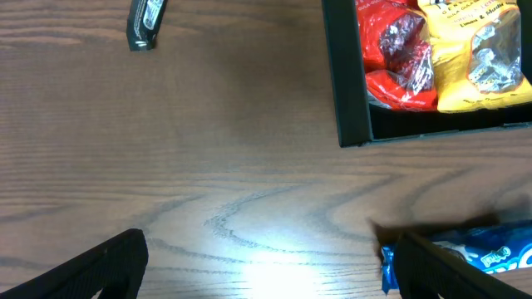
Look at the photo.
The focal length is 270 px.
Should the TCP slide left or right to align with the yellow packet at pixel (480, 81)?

right

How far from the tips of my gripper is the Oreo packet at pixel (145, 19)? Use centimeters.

28.2 cm

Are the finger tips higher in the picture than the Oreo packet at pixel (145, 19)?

no

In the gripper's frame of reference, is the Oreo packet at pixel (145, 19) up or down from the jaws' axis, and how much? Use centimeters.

up 7.2 cm

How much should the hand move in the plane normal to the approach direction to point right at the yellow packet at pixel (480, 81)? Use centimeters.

right 19.0 cm / up 2.2 cm

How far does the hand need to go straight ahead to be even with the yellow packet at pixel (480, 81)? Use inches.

6.7 in

